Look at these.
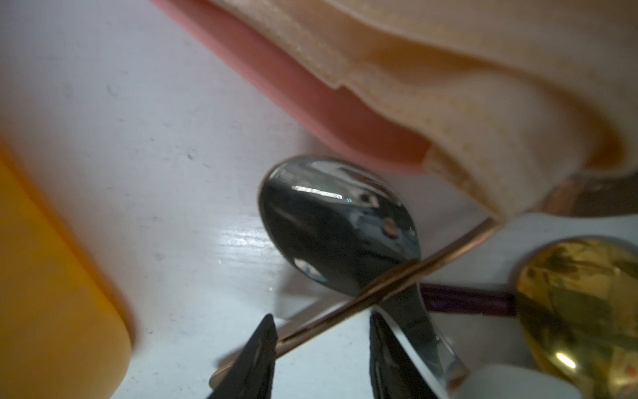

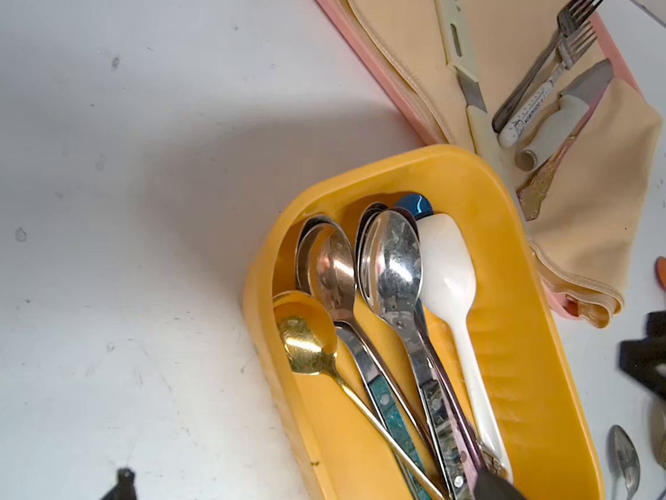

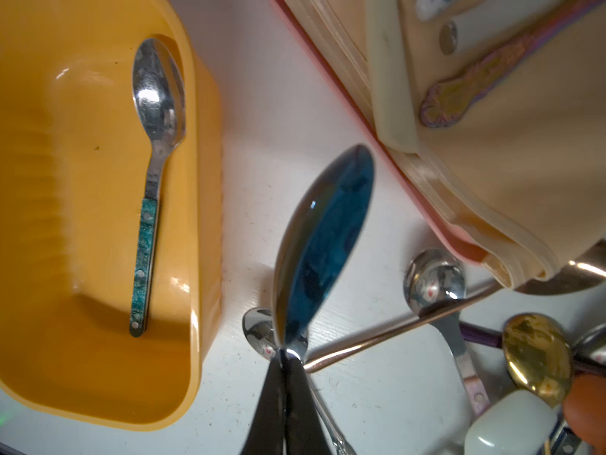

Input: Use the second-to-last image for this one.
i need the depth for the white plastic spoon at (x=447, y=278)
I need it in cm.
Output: 25 cm
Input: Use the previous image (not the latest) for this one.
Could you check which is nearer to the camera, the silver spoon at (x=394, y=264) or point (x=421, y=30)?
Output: the silver spoon at (x=394, y=264)
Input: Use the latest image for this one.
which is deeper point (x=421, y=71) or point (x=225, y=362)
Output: point (x=225, y=362)
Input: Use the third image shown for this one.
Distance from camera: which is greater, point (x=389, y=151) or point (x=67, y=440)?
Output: point (x=67, y=440)
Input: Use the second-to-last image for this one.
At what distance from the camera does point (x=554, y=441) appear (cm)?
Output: 25 cm
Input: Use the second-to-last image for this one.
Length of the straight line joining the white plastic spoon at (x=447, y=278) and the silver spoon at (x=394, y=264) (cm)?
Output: 4 cm
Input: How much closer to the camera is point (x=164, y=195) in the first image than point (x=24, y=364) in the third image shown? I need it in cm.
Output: 9 cm
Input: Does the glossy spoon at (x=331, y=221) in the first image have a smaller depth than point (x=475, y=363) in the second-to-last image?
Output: yes
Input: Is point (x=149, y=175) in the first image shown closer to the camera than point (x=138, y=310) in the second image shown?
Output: yes
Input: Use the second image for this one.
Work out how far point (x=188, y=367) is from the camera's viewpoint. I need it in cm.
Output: 19 cm
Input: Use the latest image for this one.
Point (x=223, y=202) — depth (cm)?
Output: 19 cm
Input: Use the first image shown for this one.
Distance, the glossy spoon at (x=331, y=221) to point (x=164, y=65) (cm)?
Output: 7 cm
